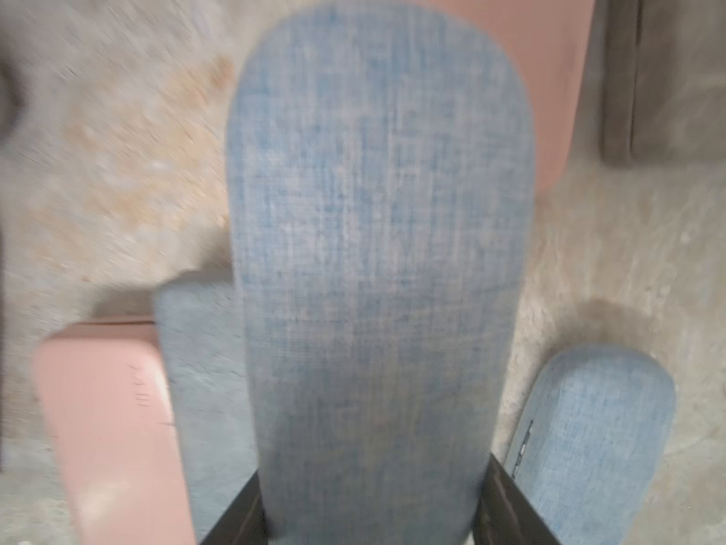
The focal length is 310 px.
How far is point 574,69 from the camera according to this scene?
11.1cm

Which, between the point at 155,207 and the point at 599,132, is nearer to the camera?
the point at 599,132

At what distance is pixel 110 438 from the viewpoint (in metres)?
0.158

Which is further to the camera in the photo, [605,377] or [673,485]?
[673,485]

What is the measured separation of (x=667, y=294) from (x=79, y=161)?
1.037ft

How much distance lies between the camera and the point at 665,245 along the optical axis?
14.8 cm

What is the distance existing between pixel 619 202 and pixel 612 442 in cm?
10.6

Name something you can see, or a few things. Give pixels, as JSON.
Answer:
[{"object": "light blue glasses case", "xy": [375, 236]}]

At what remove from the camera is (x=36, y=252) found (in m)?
0.180

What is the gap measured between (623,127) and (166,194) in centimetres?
22.0

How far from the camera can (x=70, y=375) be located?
0.154m

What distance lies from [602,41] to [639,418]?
15.9 centimetres

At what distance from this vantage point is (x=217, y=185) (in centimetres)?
16.4

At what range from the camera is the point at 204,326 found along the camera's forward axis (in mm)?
137

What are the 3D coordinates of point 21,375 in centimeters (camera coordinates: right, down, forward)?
(-20.9, 5.9, 19.4)

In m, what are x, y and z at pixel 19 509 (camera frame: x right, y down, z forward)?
(-0.235, 0.152, 0.214)

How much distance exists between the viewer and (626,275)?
6.01 inches

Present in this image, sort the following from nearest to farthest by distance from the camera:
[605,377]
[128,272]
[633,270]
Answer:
1. [605,377]
2. [633,270]
3. [128,272]
